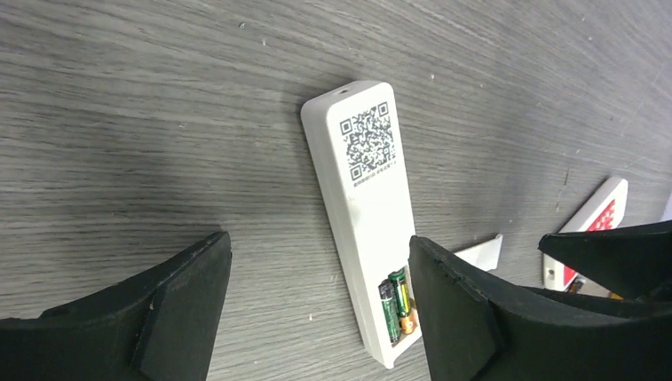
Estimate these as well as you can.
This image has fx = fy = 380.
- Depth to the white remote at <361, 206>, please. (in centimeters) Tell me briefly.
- From the lens, the white remote at <361, 206> is about 16.3 centimeters away.
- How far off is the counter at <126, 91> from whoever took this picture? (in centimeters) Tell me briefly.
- The range from the camera to the counter at <126, 91> is 11.7 centimeters.
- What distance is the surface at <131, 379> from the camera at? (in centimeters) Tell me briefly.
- Seen from the camera, the surface at <131, 379> lies at a depth of 7.4 centimeters.
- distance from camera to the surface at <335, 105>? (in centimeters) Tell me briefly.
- Looking through the camera, the surface at <335, 105> is about 14.3 centimeters away.
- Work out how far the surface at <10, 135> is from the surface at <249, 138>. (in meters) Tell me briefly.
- The distance of the surface at <10, 135> from the surface at <249, 138> is about 0.072 meters.
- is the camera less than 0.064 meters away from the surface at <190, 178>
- no
